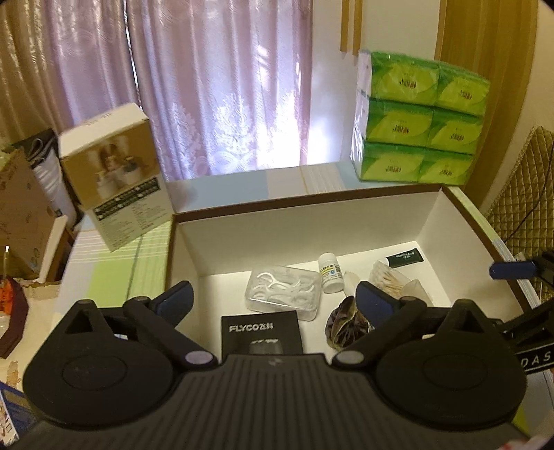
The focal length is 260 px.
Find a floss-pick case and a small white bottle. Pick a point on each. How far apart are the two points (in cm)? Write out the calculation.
Floss-pick case: at (282, 291), depth ≈ 29.4 cm
Small white bottle: at (330, 273), depth ≈ 32.1 cm
Offset in the image plane ≈ 6.4 cm
Depth offset = 32.1 - 29.4 = 2.7 cm
Distance = √(offset in the image plane² + depth offset²) = √(6.4² + 2.7²) = 6.9 cm
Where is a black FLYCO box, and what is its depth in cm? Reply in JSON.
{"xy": [261, 332], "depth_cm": 23.9}
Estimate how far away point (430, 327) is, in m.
0.076
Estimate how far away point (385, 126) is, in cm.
40.4
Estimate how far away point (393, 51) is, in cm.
52.5
